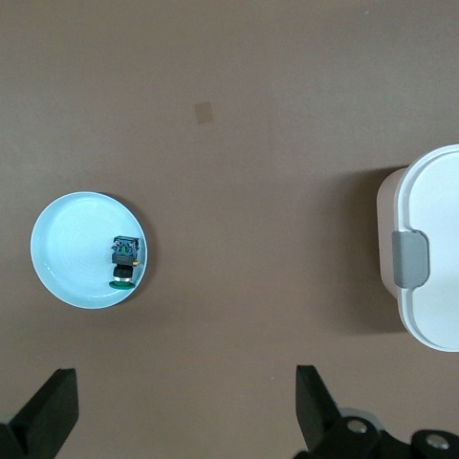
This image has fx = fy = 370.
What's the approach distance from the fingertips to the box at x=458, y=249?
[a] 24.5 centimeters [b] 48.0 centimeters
a
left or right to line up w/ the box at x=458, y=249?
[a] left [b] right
b
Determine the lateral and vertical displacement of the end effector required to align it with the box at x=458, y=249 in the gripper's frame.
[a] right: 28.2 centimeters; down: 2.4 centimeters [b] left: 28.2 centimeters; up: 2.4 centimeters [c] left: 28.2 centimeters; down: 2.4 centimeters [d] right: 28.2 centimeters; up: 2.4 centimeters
d
